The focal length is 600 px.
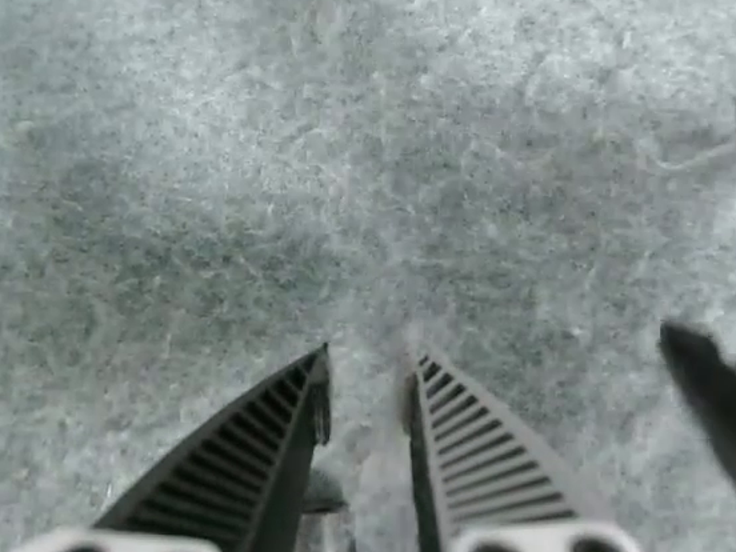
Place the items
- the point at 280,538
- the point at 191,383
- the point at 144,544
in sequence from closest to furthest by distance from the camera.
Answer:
the point at 144,544 < the point at 280,538 < the point at 191,383

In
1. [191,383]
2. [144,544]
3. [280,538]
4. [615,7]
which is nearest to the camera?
[144,544]

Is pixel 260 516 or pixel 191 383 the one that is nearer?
pixel 260 516

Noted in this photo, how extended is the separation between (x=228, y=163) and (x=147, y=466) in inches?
3.42

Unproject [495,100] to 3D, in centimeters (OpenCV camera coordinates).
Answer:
(3.8, -5.2, 18.1)

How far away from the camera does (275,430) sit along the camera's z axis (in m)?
0.11

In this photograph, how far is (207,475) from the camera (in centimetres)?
9.4

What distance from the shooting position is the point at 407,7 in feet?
0.61

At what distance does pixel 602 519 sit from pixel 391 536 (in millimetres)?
91

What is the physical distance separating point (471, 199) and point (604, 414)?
6.9 centimetres

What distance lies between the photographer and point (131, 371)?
0.16 metres

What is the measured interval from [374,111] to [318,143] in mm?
19

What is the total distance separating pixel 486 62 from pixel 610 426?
0.11 meters

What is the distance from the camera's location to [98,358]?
164 millimetres

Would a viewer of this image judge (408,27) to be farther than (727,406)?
Yes

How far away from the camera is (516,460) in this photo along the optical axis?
9.3cm

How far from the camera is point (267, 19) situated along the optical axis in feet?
0.60

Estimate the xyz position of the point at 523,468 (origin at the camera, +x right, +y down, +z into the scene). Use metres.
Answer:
(0.023, 0.029, 0.090)

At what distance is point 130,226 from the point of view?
0.17 m

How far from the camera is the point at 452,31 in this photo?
7.24 inches

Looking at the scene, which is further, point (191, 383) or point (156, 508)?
point (191, 383)

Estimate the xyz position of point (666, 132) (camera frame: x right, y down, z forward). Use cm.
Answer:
(8.7, -4.2, 18.0)

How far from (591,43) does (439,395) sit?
129 millimetres
